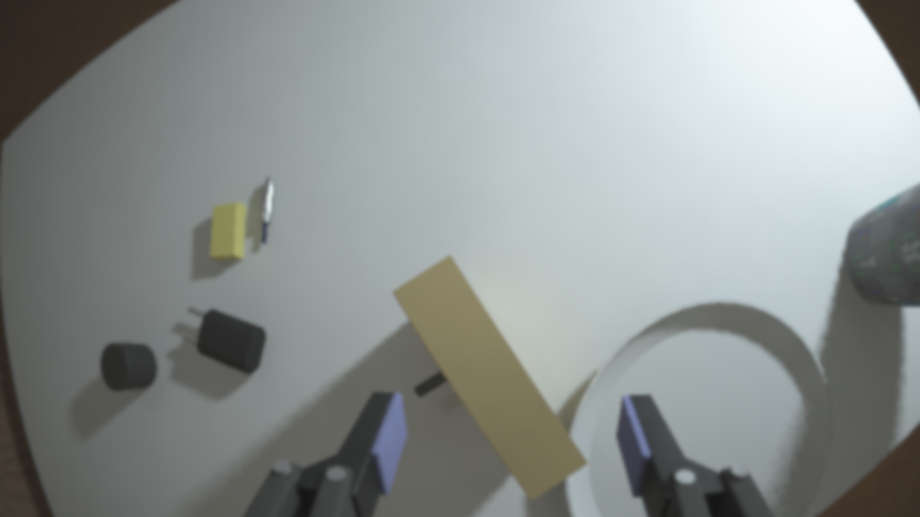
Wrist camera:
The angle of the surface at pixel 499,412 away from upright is 90 deg.
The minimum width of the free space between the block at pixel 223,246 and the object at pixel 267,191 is 1.5 cm.
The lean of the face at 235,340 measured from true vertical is 89 deg.
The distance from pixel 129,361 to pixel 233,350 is 8.5 cm.
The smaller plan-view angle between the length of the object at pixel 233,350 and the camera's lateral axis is 15 deg.
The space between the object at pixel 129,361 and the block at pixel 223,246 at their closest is 8.8 cm.
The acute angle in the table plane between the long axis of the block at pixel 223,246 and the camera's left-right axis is 86 deg.
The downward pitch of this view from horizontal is 79 deg.
